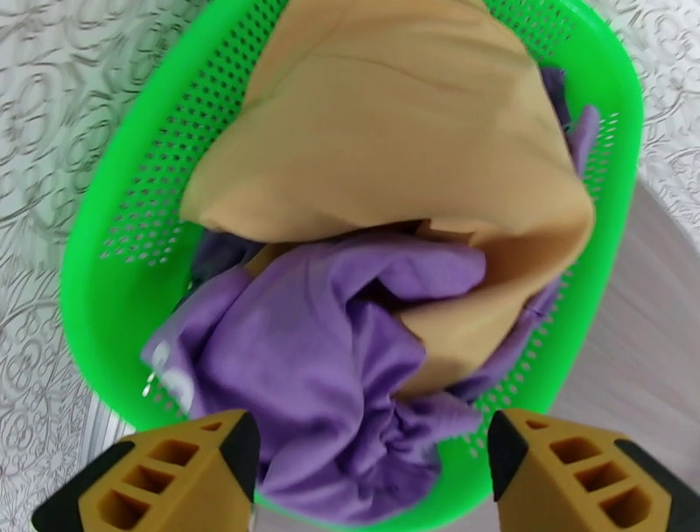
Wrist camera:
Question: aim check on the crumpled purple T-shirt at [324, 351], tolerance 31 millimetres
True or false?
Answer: true

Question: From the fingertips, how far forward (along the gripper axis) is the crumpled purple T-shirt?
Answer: 45 millimetres

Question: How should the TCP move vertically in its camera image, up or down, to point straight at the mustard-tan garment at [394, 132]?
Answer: up

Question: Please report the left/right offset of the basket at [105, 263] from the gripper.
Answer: 133 millimetres to the left

